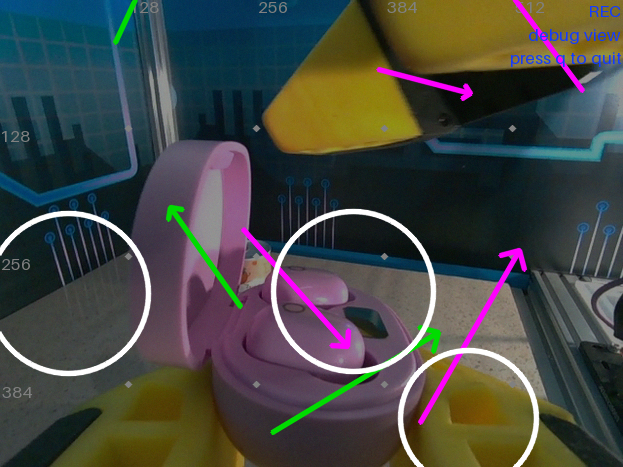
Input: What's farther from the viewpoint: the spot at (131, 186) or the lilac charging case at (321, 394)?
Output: spot at (131, 186)
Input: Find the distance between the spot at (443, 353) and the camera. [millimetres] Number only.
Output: 464
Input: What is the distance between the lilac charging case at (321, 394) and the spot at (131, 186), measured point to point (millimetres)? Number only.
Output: 781
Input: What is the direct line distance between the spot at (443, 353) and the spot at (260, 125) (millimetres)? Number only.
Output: 518
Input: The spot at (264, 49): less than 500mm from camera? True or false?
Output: false
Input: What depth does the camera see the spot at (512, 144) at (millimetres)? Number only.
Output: 612
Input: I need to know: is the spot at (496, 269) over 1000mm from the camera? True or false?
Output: false
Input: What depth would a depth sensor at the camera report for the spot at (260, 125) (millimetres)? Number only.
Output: 735
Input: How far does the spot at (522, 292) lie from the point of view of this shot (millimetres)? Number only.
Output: 634
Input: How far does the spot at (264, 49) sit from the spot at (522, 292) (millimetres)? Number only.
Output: 620
